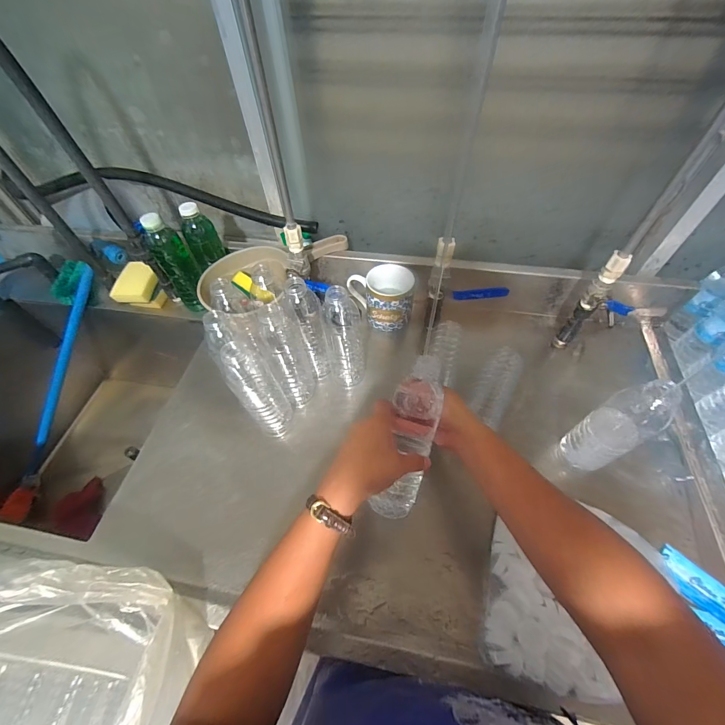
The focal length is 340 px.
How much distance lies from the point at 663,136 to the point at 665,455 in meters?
0.550

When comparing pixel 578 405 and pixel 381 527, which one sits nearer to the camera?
pixel 381 527

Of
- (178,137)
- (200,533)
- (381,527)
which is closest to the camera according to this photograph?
(200,533)

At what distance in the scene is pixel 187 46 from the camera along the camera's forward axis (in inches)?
21.66

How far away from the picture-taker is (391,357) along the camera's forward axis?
71.7 centimetres

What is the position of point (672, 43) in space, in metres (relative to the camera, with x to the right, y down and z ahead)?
(0.503, -0.518, 0.557)

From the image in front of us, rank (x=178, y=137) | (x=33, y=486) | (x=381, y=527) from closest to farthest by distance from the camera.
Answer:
1. (x=381, y=527)
2. (x=178, y=137)
3. (x=33, y=486)

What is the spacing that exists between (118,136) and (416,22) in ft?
1.985

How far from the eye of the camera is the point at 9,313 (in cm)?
79.3

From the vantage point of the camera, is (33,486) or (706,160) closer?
(706,160)

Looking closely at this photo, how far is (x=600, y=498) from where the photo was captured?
1.651ft

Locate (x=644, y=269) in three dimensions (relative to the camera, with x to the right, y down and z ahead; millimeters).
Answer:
(504, -165, 613)

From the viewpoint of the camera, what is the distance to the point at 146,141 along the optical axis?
2.248 ft

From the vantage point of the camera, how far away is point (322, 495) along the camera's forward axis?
33.0 centimetres

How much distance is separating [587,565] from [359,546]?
1.156 ft

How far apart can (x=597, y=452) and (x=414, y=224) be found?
515 millimetres

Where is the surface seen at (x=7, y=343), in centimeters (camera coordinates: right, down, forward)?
(-84.2, -4.5, 81.4)

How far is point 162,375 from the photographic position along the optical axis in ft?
3.530

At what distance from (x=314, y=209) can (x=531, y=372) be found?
21.89 inches

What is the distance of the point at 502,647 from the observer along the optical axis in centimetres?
38.9

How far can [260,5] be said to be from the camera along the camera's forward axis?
47.8 cm

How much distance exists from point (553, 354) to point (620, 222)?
25.4 centimetres
